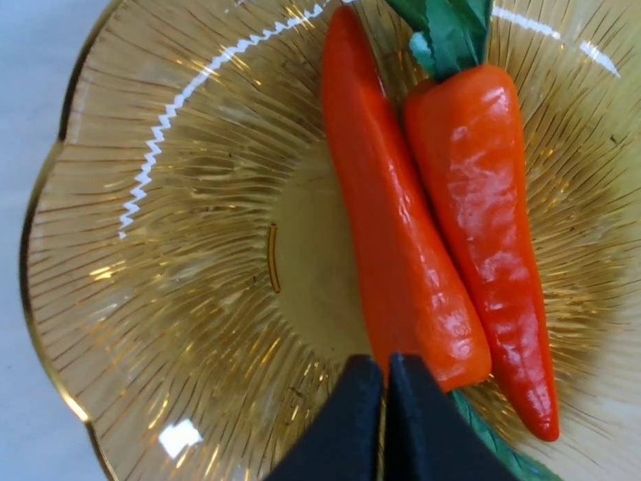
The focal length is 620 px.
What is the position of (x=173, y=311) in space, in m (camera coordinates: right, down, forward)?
(-0.053, 0.026, 0.231)

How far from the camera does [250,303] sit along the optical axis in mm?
237

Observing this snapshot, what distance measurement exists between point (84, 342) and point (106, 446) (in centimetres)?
3.4

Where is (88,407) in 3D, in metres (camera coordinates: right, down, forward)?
(-0.074, 0.054, 0.207)

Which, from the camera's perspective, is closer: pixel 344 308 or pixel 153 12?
pixel 153 12

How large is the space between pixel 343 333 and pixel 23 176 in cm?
12.8

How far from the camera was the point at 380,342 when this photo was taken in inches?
8.46

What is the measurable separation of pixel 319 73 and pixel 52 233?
0.335 feet

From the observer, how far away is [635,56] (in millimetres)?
209

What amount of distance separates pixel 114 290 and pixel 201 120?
0.07 m

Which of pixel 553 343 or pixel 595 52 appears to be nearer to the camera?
pixel 595 52

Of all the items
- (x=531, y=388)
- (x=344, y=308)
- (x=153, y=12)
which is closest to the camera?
(x=153, y=12)

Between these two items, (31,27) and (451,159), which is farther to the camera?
(31,27)

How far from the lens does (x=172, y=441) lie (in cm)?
22.1

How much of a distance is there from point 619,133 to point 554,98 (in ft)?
0.09

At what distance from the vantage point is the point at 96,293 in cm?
21.4

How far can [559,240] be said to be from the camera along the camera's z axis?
242mm

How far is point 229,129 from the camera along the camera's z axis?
0.22 metres

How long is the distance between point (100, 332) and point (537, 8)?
0.598 feet

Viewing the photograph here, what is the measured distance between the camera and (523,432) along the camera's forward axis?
0.24m

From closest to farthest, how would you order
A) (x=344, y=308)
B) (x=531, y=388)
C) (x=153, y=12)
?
(x=153, y=12) < (x=531, y=388) < (x=344, y=308)

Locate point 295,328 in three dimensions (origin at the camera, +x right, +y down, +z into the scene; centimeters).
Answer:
(-0.9, 3.4, 23.9)

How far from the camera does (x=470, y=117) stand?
19.3 cm
